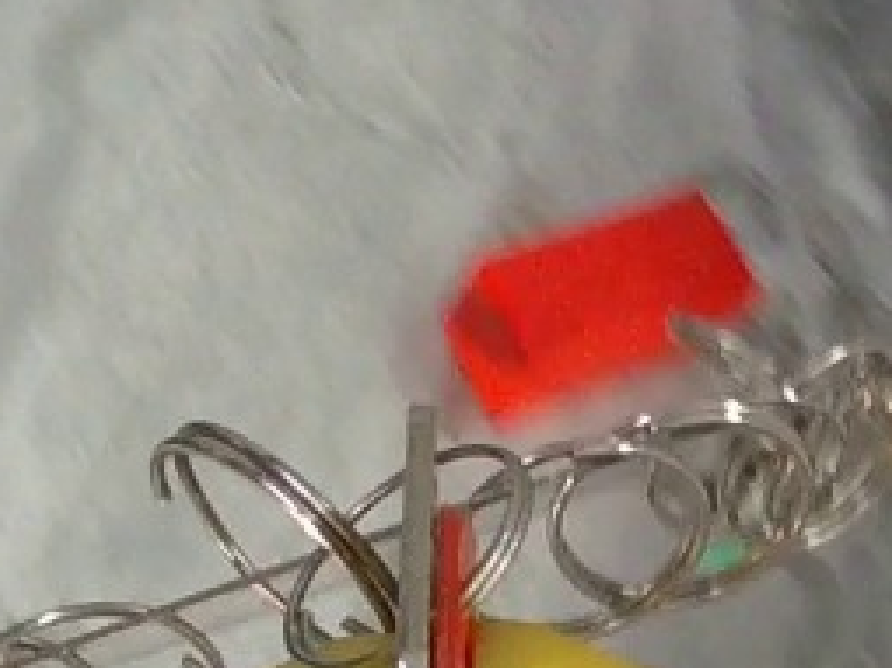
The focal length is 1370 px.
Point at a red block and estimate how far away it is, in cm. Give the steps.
Pixel: (561, 313)
Endpoints: (452, 354), (737, 246)
Size in pixels = √((737 - 452)² + (354 - 246)²) = 305 px
True size ≈ 6.7 cm
Depth = focal length × true size / size in pixels = 1370 × 6.7 / 305 = 30.1 cm
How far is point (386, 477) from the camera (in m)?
0.285
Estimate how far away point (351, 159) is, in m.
0.323
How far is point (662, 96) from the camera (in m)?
0.358
